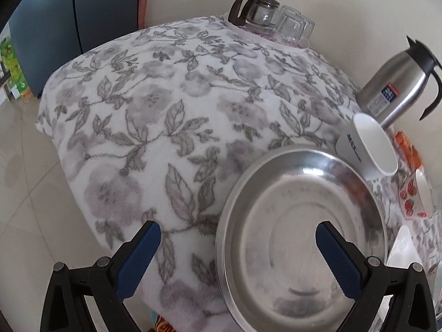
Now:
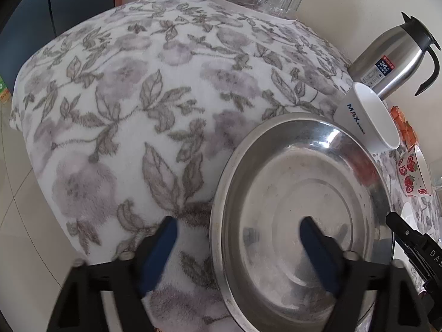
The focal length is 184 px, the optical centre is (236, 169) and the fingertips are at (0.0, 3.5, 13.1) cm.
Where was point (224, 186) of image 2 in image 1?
[230, 204]
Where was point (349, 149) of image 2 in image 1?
[346, 176]
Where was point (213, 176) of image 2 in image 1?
[223, 195]
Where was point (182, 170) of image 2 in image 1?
[198, 188]
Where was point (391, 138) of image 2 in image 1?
[387, 166]
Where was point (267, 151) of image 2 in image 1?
[270, 176]
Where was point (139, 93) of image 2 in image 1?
[164, 119]
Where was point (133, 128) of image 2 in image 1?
[159, 150]
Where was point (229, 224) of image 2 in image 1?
[232, 235]
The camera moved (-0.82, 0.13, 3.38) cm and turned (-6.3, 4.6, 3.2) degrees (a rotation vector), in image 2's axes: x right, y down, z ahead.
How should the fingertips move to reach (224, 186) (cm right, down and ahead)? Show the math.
Match in image 1: (230, 204)
Lens distortion: small
With the camera's turn undone = (230, 204) rotated by (6.3, -4.6, -3.2) degrees = (217, 184)
Shift in x = 217 - 224 = -7 px, too small to triangulate
Depth ≈ 11.9 cm
Right of the camera = (x - centre x) * depth / focal length = (224 - 236) * 11.9 / 184 = -0.8 cm
Down from the camera = (y - centre y) * depth / focal length = (186 - 169) * 11.9 / 184 = 1.1 cm
Offset = (right, down, depth) - fingertips = (-0.8, 1.1, 11.9) - (0.0, 3.5, 13.1) = (-0.8, -2.4, -1.2) cm
Between the fingers? no
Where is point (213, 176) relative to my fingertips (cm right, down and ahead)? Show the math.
Match in image 1: (223, 195)
Lens distortion: small
With the camera's turn undone = (223, 195) rotated by (6.3, -4.6, -3.2) degrees = (209, 176)
Shift in x = 209 - 213 = -4 px, too small to triangulate
Depth ≈ 15.2 cm
Right of the camera = (x - centre x) * depth / focal length = (213 - 236) * 15.2 / 184 = -1.9 cm
Down from the camera = (y - centre y) * depth / focal length = (176 - 169) * 15.2 / 184 = 0.6 cm
Offset = (right, down, depth) - fingertips = (-1.9, 0.6, 15.2) - (0.0, 3.5, 13.1) = (-1.9, -2.9, 2.1) cm
Between the fingers? no
